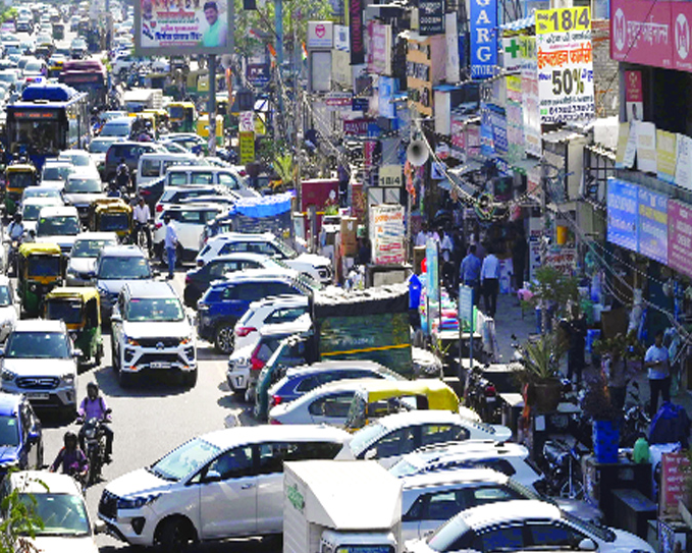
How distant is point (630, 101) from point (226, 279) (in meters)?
9.24

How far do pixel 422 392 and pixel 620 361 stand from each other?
4.34m

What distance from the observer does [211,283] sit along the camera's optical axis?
4046 cm

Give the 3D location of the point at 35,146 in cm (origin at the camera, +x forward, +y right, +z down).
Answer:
(6267, -1047, -440)

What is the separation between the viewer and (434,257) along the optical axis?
32.6 m

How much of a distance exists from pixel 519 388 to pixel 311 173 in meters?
30.5

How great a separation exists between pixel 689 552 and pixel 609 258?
1565 centimetres

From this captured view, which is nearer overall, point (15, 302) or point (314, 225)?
point (15, 302)

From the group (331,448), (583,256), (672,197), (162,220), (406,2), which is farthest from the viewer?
(406,2)

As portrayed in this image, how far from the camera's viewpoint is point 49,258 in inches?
1602

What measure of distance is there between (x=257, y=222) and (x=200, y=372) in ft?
39.7

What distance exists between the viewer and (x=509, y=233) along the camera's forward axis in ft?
141

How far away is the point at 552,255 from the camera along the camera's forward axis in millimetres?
35439

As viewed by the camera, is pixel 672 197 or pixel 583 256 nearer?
pixel 672 197

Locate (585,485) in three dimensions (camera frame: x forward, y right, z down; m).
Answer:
(24.53, 3.13, 2.73)

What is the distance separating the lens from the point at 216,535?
24002 mm

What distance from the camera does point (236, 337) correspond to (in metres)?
35.9

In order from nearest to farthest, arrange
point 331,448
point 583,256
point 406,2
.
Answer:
point 331,448 < point 583,256 < point 406,2

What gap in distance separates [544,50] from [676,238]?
20.3ft

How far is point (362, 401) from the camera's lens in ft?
89.9

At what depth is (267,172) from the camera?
2593 inches

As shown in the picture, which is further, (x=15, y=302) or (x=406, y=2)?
(x=406, y=2)

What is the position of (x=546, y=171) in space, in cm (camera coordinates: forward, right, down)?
(3790, 405, -212)
